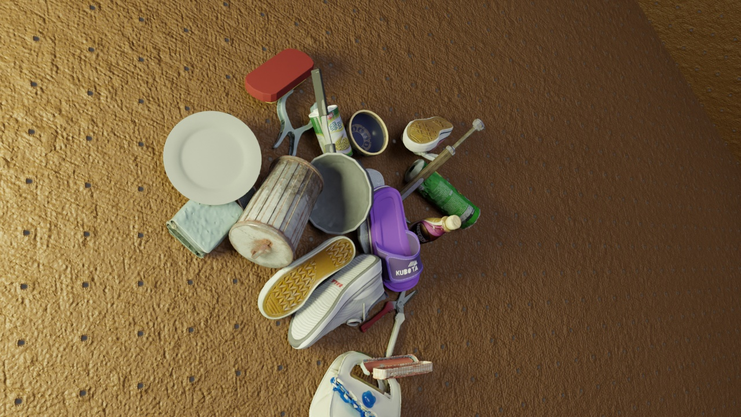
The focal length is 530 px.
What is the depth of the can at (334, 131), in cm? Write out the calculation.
Edges: (330, 105), (347, 155)
Real size across the line of sight ≈ 12.1 cm
Size in the image = √((347 − 330)² + (155 − 105)²) = 53 px
Depth = focal length × real size / size in the image = 530 × 12.1 / 53 = 121.0 cm
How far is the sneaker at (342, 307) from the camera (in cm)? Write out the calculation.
Edges: (288, 342), (381, 268)
Real size across the line of sight ≈ 25.5 cm
Size in the image = √((381 − 288)² + (342 − 268)²) = 119 px
Depth = focal length × real size / size in the image = 530 × 25.5 / 119 = 113.6 cm
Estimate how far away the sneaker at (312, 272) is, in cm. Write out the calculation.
Edges: (262, 315), (346, 236)
Real size across the line of sight ≈ 24.0 cm
Size in the image = √((346 − 262)² + (315 − 236)²) = 115 px
Depth = focal length × real size / size in the image = 530 × 24.0 / 115 = 110.6 cm
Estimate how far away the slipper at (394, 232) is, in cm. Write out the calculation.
Edges: (374, 189), (412, 287)
Real size across the line of sight ≈ 23.5 cm
Size in the image = √((412 − 374)² + (287 − 189)²) = 105 px
Depth = focal length × real size / size in the image = 530 × 23.5 / 105 = 118.6 cm
